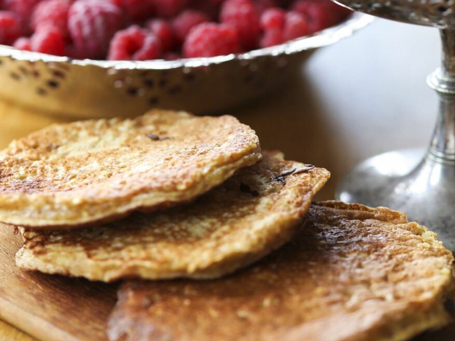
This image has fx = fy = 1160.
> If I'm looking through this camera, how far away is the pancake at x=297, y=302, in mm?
291 millimeters
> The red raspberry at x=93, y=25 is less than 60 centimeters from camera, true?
yep
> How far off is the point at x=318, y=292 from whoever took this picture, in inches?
11.6 inches
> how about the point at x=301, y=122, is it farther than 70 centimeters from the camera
nope
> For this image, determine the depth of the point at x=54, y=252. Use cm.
30.6 centimeters
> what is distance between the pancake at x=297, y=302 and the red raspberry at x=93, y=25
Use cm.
14.2 centimeters
